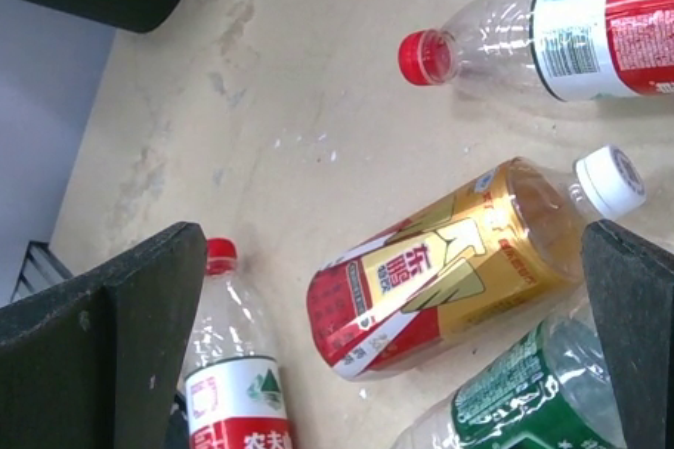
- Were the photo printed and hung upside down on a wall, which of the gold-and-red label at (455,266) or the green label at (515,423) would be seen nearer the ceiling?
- the green label
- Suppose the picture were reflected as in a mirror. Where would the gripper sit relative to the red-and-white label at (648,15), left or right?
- right
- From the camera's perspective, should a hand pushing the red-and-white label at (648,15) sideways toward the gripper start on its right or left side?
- right
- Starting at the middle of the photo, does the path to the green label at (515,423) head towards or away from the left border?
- away from
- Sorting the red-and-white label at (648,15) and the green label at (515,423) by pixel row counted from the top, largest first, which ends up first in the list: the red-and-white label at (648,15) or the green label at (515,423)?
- the green label
